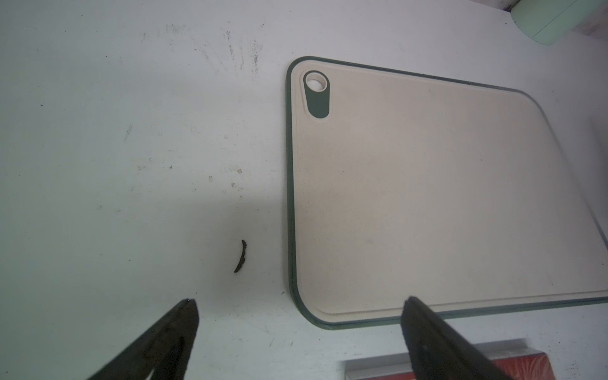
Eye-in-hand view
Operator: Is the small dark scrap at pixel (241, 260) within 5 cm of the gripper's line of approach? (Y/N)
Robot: N.
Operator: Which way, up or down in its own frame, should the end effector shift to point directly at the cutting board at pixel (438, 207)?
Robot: Down.
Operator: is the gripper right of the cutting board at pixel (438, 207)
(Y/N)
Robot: N.
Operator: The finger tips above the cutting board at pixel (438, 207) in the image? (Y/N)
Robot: N.
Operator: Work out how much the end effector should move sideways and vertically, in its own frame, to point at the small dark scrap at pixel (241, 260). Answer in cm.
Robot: Left by 5.1 cm and down by 4.6 cm.
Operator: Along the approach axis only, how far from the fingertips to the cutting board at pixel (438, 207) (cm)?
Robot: Roughly 13.9 cm.
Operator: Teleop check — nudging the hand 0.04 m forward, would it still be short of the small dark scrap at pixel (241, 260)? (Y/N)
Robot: Y.
